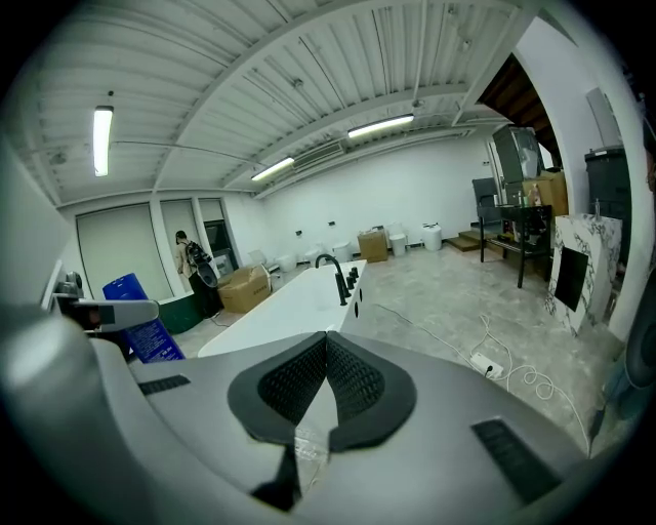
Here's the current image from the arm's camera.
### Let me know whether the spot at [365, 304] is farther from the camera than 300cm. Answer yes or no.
no

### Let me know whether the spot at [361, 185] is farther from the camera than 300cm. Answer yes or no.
yes

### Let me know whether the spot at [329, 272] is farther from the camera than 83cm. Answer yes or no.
yes

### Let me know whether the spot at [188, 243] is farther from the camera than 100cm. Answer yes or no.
yes

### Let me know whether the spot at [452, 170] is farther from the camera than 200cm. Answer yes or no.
yes

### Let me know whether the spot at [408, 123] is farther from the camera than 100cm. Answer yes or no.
yes

